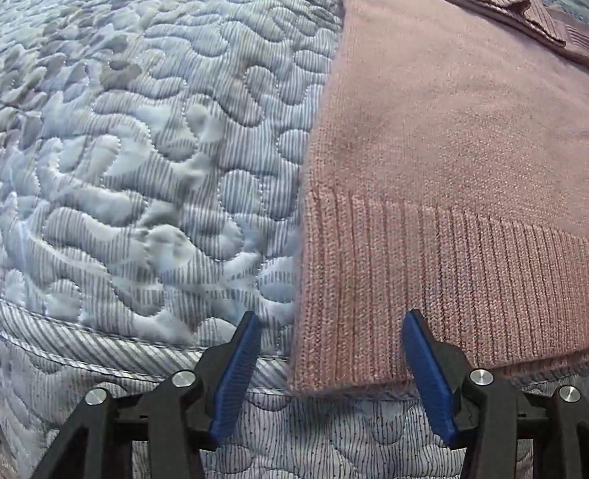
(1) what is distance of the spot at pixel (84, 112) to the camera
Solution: 12.5 cm.
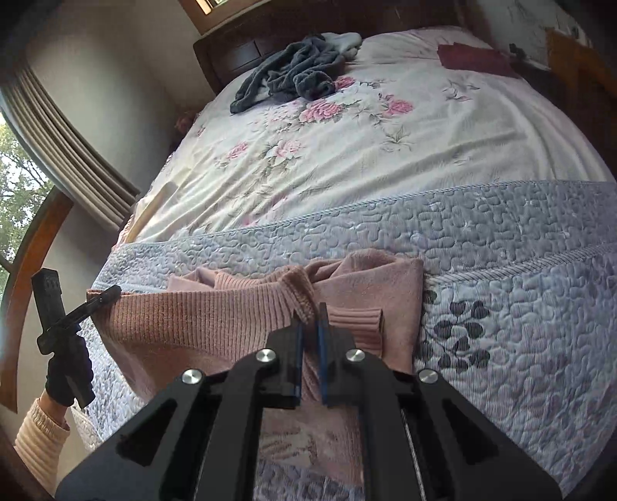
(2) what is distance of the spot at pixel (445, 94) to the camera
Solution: 47.9 cm.
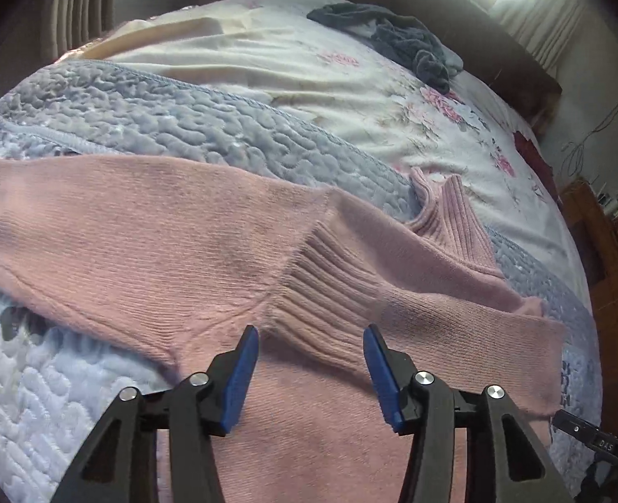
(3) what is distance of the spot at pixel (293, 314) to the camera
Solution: 16.3 cm.
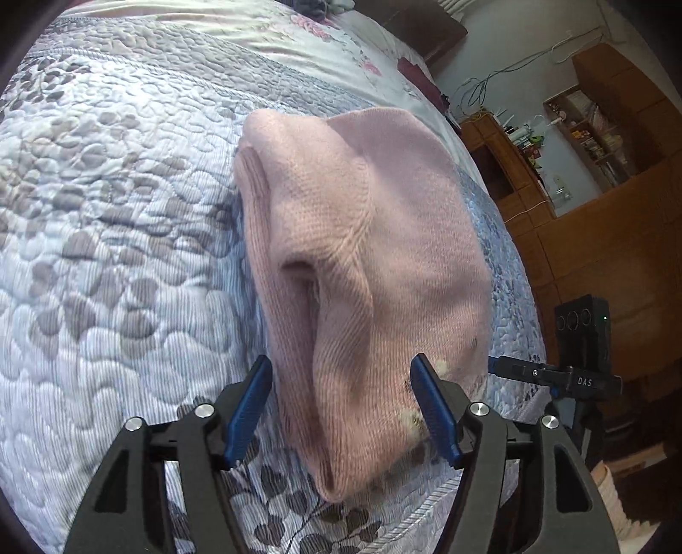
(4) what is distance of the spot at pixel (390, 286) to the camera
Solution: 16.8 cm.
